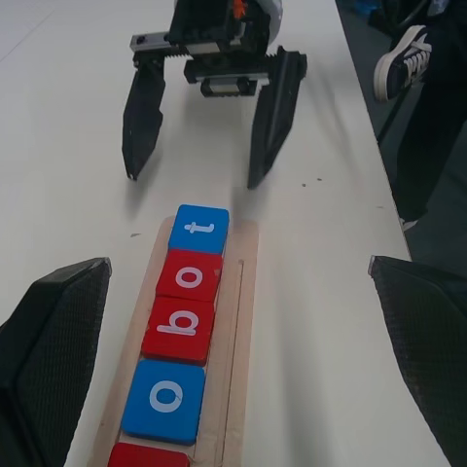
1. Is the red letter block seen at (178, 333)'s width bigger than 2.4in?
nope
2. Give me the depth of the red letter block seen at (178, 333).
7.1in
